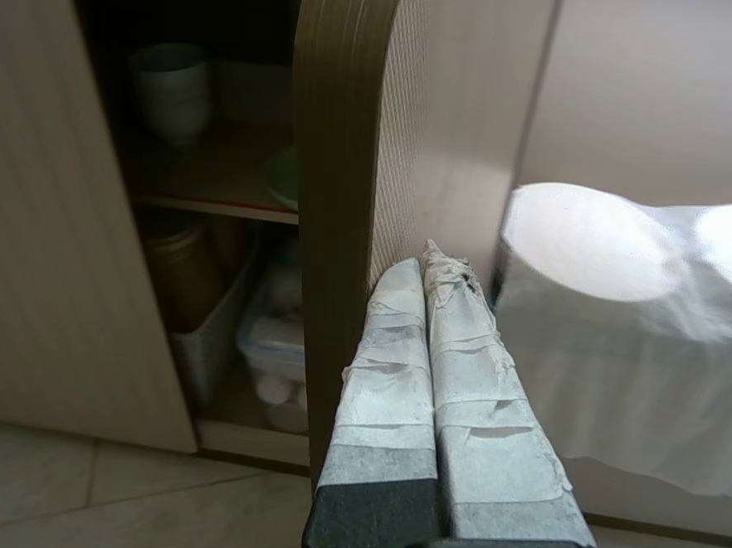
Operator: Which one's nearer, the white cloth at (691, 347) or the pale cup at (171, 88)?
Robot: I'd say the white cloth.
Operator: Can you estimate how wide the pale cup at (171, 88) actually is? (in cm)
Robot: 10.3 cm
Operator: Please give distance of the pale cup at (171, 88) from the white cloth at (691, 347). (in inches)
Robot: Just about 30.0 in.
